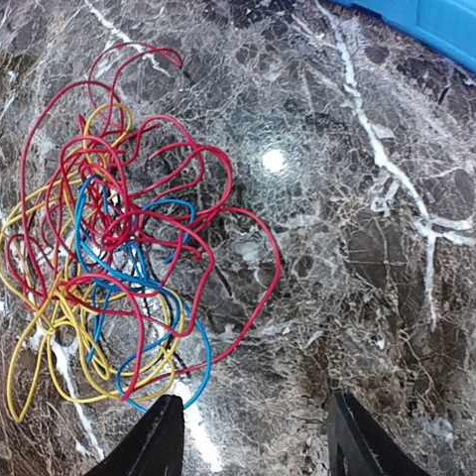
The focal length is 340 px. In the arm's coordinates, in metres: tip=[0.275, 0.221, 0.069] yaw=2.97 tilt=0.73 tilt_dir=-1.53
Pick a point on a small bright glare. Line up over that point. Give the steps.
Small bright glare: at (274, 161)
Where the gripper would land: (279, 382)
Gap right in the picture ~ -0.001 m
Gap up in the picture ~ 0.111 m
Picture right, in the arm's axes = (cos(yaw), sin(yaw)) = (cos(2.97), sin(2.97)) = (-0.985, 0.171)
Picture up, in the arm's axes = (-sin(yaw), cos(yaw)) = (-0.171, -0.985)
Move = gap right * picture right + gap up * picture up = -0.001 * (-0.985, 0.171) + 0.111 * (-0.171, -0.985) = (-0.018, -0.110) m
Goal = tip + move = (0.275, 0.221) + (-0.018, -0.110) = (0.257, 0.111) m
Distance to move = sqrt((-0.018)**2 + (-0.110)**2) = 0.111 m
Lined up to begin with (within 0.02 m)? 0.111 >= 0.02, so no
